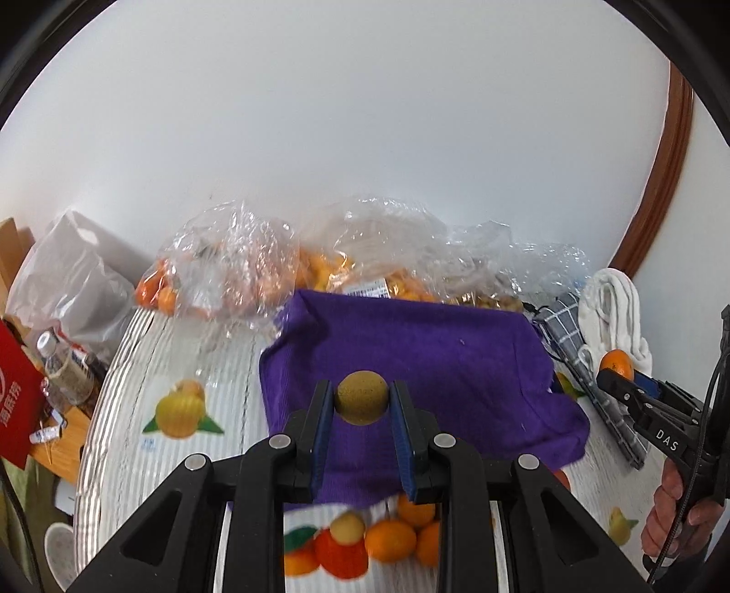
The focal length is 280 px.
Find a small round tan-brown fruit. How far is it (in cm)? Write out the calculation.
Location: (362, 396)
Opposite edges: (360, 426), (363, 370)
Size in pixels = √((363 - 360)² + (426 - 370)²) = 56 px
Actual size ≈ 2.5 cm
Depth = focal length × actual size / size in pixels = 280 × 2.5 / 56 = 12.5 cm
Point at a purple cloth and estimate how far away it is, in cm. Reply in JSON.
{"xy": [456, 361], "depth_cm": 33.0}
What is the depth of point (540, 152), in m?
0.325
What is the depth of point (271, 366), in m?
0.254
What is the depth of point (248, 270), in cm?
30.2
